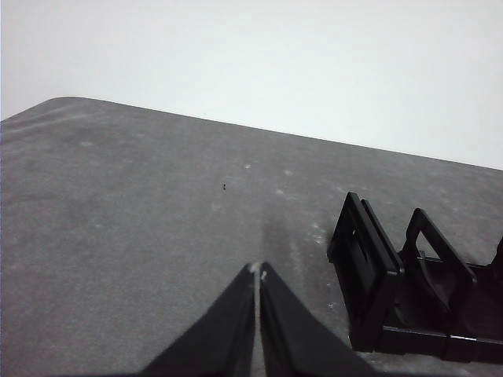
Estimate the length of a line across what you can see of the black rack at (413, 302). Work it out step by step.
Physical size ≈ 12.3 cm
Edges: (410, 352), (425, 212)
Size in the image = √((425 - 410)² + (352 - 212)²) = 141 px
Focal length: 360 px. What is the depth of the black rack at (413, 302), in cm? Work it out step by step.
Distance from the camera = focal length · physical size / size in the image = 360 · 12.3 / 141 = 31.4 cm
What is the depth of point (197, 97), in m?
0.70
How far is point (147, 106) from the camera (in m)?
0.71
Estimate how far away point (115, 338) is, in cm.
24.8
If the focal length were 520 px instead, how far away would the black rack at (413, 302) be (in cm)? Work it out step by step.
Distance from the camera = focal length · physical size / size in the image = 520 · 12.3 / 141 = 45.4 cm
